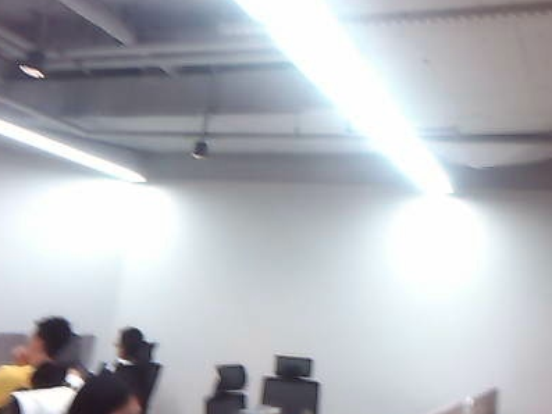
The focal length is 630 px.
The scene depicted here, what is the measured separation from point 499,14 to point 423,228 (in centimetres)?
286.0

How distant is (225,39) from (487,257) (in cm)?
264.1

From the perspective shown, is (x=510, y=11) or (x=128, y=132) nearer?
(x=510, y=11)

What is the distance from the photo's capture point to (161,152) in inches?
261.41

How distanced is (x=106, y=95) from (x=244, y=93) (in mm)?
1419

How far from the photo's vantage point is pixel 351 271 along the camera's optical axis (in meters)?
5.38

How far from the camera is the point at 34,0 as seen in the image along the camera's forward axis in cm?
456.1

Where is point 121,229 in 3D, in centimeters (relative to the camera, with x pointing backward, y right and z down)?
(-665.2, -154.9, 22.8)

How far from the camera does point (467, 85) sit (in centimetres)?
342.4

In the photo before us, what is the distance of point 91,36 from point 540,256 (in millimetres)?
3907

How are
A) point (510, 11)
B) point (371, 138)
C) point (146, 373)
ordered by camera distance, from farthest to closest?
point (146, 373) > point (371, 138) > point (510, 11)

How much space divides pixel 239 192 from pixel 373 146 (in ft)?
5.29

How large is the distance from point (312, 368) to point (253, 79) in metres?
2.38

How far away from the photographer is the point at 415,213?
5319 mm

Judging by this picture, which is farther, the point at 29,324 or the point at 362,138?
the point at 29,324

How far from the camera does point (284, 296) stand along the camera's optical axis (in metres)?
5.56

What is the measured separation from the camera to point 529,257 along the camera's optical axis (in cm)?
482.4

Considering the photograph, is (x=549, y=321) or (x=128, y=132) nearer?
(x=549, y=321)

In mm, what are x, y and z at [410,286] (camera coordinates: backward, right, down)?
(-5133, 1108, 662)

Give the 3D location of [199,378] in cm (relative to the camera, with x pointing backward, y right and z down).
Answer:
(-564.8, -65.0, 148.3)

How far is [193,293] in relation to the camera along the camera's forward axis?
19.515ft

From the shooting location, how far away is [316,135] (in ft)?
15.91

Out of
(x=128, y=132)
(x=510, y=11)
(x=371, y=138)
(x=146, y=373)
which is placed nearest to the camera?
(x=510, y=11)
